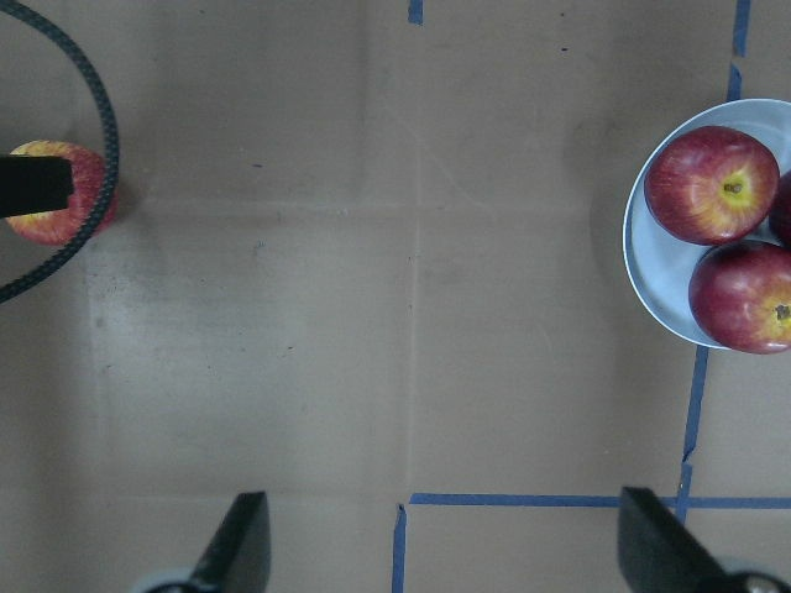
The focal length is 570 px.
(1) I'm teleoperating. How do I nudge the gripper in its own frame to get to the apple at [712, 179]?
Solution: Right: 7.3 in, up: 4.4 in, forward: 8.5 in.
